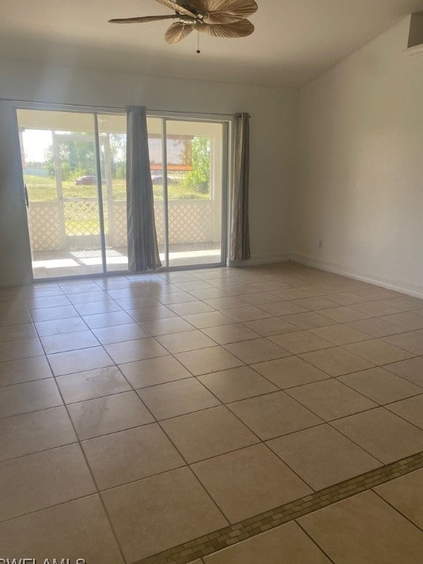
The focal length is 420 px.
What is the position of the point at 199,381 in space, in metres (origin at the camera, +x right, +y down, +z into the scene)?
(-0.08, 0.65, 2.76)

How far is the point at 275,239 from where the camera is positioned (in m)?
6.67

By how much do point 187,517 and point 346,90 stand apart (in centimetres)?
539

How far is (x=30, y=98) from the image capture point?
189 inches

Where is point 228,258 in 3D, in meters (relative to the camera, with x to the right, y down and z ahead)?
(0.26, -0.36, 6.36)

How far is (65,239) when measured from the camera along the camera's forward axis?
6.75 m

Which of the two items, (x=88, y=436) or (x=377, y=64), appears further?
(x=377, y=64)

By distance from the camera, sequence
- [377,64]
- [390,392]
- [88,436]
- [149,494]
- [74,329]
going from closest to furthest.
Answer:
[149,494]
[88,436]
[390,392]
[74,329]
[377,64]

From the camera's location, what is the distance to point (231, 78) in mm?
5688

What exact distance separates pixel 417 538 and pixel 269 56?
512 centimetres

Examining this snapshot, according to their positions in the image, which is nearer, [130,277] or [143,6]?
[143,6]

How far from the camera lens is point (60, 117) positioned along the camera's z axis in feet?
19.7

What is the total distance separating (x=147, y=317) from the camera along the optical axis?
157 inches

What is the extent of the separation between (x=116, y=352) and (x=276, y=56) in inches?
160

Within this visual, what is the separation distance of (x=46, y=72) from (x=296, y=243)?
4.15 meters

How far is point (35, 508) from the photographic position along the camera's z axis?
1.70m

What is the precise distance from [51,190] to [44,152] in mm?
722

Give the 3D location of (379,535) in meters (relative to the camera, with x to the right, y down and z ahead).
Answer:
(0.63, 0.96, 1.58)

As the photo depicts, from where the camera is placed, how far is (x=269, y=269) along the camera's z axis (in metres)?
6.24

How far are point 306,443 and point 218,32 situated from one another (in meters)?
3.29

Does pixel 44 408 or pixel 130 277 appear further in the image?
pixel 130 277

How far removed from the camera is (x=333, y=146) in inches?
227

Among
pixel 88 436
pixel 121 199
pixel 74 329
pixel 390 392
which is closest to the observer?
pixel 88 436
